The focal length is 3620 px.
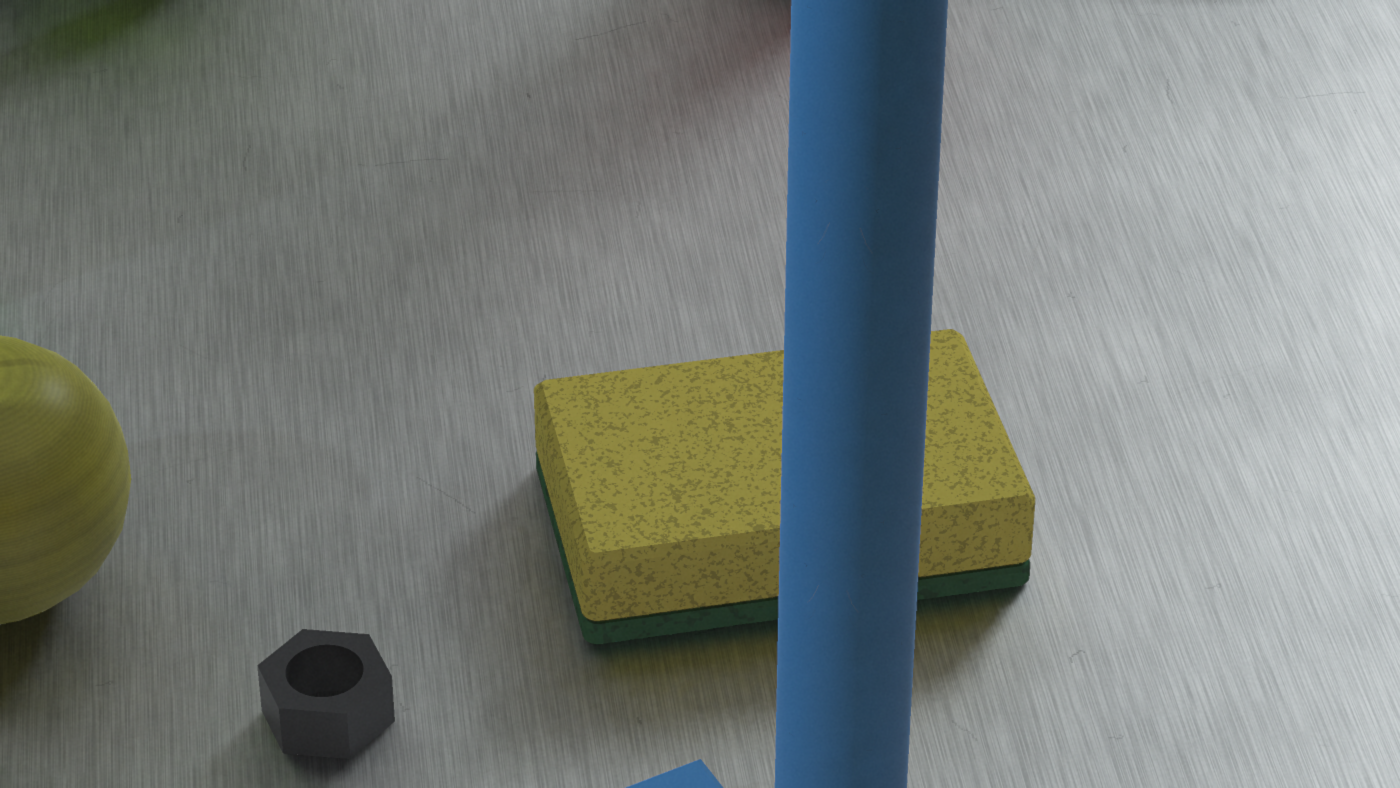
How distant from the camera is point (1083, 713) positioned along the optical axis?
2.599 feet

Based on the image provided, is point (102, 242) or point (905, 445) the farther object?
point (102, 242)

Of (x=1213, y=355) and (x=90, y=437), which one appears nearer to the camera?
(x=90, y=437)

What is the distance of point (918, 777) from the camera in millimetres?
776

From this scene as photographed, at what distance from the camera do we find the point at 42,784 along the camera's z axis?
774 mm

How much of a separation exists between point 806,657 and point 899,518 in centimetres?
3.5

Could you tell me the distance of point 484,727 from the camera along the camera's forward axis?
2.586ft

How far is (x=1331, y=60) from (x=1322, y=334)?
0.13 m

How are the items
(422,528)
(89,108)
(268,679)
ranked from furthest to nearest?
(89,108) → (422,528) → (268,679)

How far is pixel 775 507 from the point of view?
31.76 inches

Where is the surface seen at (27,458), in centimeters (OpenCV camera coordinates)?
(-14.5, 1.4, 77.9)

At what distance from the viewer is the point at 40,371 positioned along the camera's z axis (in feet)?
2.60

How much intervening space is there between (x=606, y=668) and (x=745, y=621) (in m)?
0.03

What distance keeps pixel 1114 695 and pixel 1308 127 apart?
23.7cm

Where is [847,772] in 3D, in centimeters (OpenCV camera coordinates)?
(2.6, 6.8, 64.5)

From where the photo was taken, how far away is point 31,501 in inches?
30.66

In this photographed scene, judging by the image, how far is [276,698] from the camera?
775mm
